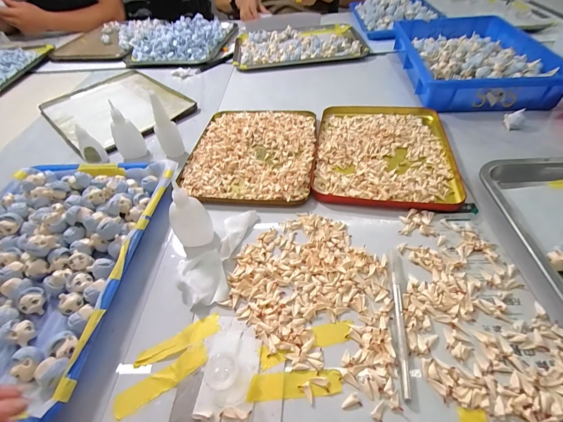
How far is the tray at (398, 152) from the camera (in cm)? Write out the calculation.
Opposite edges: (311, 182), (466, 193)
Real span across the view: about 24.8 cm
Apparent span = sqrt((466 - 311)^2 + (193 - 182)^2) = 155 px
Focal length: about 290 px
Distance = focal length * real span / apparent span = 290 * 24.8 / 155 = 46.4 cm
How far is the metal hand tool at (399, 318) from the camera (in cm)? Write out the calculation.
Opposite edges: (395, 251), (408, 401)
Real span across the view: about 14.5 cm
Apparent span = sqrt((408 - 395)^2 + (401 - 251)^2) = 151 px
Distance = focal length * real span / apparent span = 290 * 14.5 / 151 = 27.8 cm
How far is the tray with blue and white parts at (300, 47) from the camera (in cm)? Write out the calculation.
Opposite edges: (233, 55), (365, 41)
Real span across the view: about 36.5 cm
Apparent span = sqrt((365 - 233)^2 + (55 - 41)^2) = 133 px
Distance = focal length * real span / apparent span = 290 * 36.5 / 133 = 79.6 cm
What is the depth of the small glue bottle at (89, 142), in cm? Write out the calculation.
Opposite edges: (75, 125), (108, 162)
Real span across the view: about 8.4 cm
Apparent span = sqrt((108 - 75)^2 + (162 - 125)^2) = 50 px
Distance = focal length * real span / apparent span = 290 * 8.4 / 50 = 48.7 cm
